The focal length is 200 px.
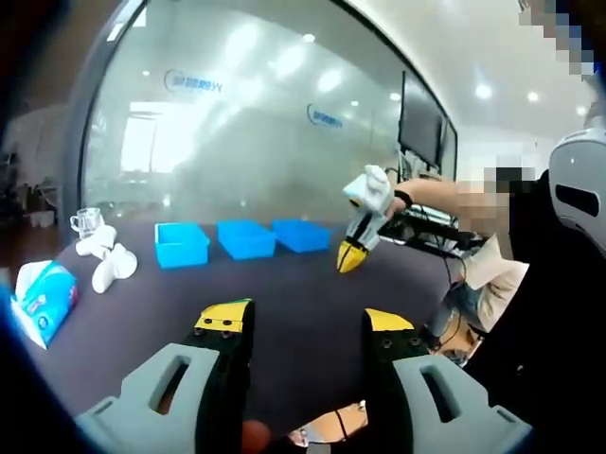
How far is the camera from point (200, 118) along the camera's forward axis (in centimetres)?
58.4

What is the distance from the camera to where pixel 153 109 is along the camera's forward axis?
18.15 inches

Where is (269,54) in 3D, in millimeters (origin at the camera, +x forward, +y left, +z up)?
(653, 173, 721)

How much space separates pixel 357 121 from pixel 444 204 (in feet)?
3.03

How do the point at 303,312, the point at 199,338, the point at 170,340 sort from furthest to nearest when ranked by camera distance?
the point at 303,312 > the point at 170,340 > the point at 199,338

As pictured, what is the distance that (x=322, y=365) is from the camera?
181mm

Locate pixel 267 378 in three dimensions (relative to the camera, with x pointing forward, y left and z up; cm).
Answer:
(15.3, 4.2, -16.4)

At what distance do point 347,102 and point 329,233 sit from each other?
32.57 inches

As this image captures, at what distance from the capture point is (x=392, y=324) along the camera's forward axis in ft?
0.27

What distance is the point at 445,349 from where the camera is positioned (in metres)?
0.90

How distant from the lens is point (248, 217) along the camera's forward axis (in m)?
0.81

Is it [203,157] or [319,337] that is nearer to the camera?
[319,337]

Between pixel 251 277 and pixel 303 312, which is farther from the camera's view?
pixel 251 277

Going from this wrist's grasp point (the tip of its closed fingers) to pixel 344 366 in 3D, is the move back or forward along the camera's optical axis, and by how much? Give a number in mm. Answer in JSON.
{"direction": "forward", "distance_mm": 57}

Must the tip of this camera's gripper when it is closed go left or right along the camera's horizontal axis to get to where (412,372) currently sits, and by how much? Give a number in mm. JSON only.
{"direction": "right", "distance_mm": 39}

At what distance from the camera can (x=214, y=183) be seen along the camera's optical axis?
2.253 feet

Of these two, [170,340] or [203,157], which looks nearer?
[170,340]

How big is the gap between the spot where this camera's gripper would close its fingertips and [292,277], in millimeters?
281

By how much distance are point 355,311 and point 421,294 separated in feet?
0.57

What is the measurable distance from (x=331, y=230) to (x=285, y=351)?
0.68m

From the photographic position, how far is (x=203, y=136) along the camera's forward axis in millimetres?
612

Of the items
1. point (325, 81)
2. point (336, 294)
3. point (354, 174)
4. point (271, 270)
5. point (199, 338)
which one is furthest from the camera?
point (354, 174)

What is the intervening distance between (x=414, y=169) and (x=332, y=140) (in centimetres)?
58.0

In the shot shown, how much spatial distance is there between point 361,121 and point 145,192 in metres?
1.17

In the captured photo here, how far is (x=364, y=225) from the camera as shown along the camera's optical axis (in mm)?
389

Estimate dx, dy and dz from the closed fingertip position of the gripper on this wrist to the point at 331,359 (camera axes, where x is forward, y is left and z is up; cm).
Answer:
(6.7, -3.0, -11.5)

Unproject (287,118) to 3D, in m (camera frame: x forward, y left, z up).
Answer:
(0.805, 0.094, 0.438)
